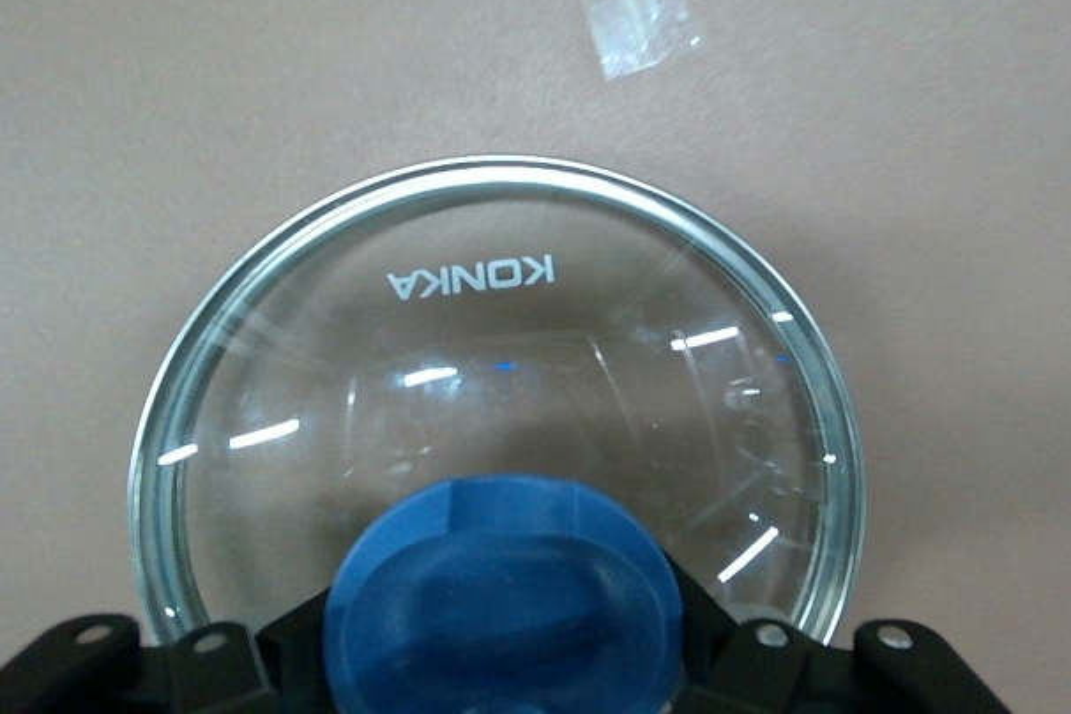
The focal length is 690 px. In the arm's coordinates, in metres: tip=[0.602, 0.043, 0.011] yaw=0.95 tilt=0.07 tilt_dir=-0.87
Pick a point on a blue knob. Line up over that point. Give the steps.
Blue knob: pixel (509, 587)
Going straight down, the gripper lands at: (533, 522)
Error right in the picture: about 0.001 m
Error up in the picture: about 0.019 m (measured in the arm's xy plane; from this camera angle, the point appears below the landing spot)
Picture right, in the arm's axes = (cos(yaw), sin(yaw)) = (cos(0.95), sin(0.95)) = (0.582, 0.813)
Picture up, in the arm's axes = (-sin(yaw), cos(yaw)) = (-0.813, 0.582)
Move = error right * picture right + error up * picture up = 0.001 * (0.582, 0.813) + 0.019 * (-0.813, 0.582) = (-0.015, 0.012) m
Target = tip + move = (0.602, 0.043) + (-0.015, 0.012) = (0.587, 0.055) m
Distance to move = sqrt((-0.015)^2 + 0.012^2) = 0.019 m
Lined up before the move (within 0.02 m)? 0.019 < 0.02, so yes
